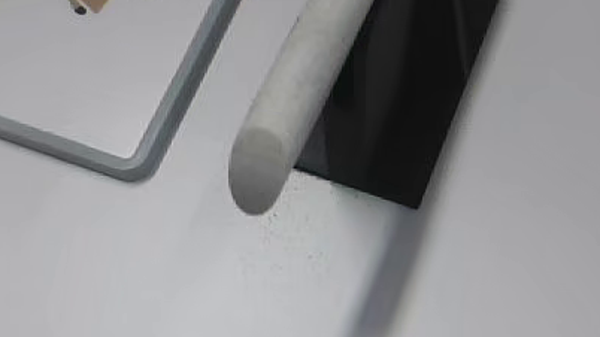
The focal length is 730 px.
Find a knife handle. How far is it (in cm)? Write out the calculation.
Pixel: (300, 78)
Edge pixels: (276, 56), (334, 84)
Size in the image = sqrt((334 - 276)^2 + (84 - 56)^2) = 64 px
True size ≈ 2.0 cm
Distance from the camera = focal length * true size / size in the image = 730 * 2.0 / 64 = 22.8 cm
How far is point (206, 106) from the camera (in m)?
0.392
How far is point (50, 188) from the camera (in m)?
0.378
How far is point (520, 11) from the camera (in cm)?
40.1
